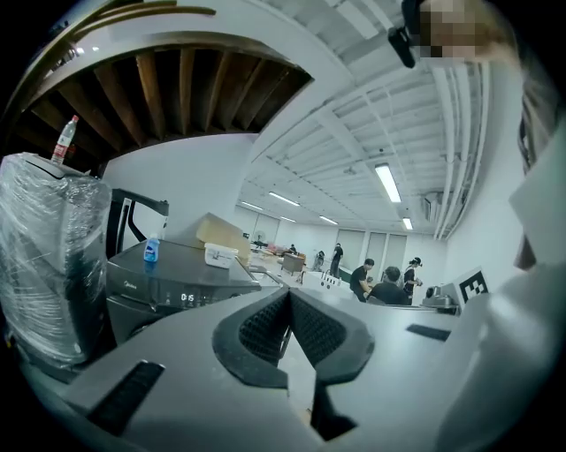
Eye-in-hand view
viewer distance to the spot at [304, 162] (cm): 254.0
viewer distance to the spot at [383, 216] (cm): 379.2
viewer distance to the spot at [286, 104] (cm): 117.4
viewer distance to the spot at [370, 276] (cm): 423.7
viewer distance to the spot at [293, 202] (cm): 440.5
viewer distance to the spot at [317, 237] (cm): 519.4
